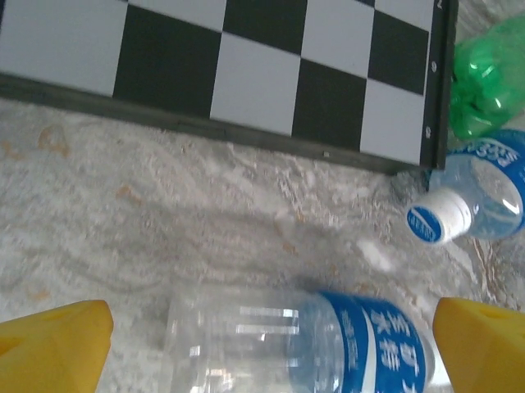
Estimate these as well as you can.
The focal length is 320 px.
vector from the fingertips to the green bottle, camera axes (x right, y down, z forward), in mm?

(128, -114, 92)

